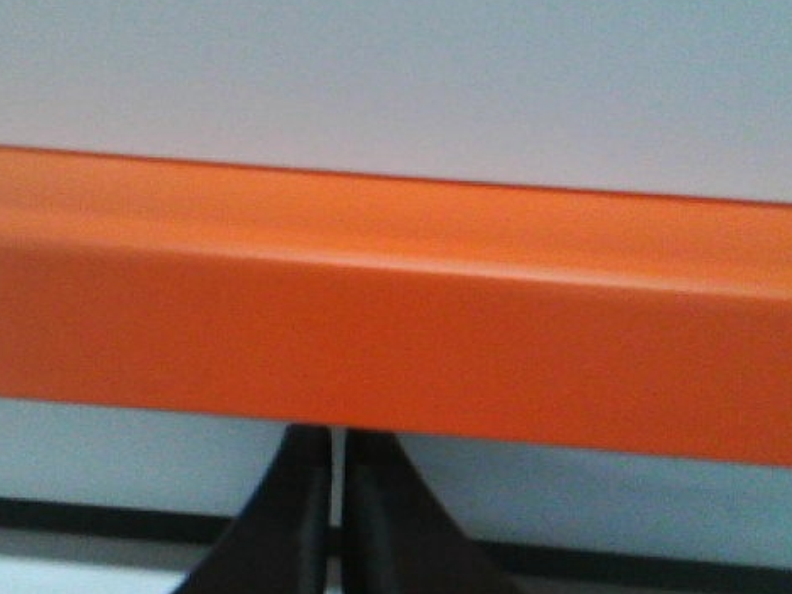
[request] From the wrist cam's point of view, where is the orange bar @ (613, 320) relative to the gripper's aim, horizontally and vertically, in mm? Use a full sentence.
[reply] The planar move that aligns the end effector with the orange bar @ (613, 320) is 28 mm right and 36 mm up.
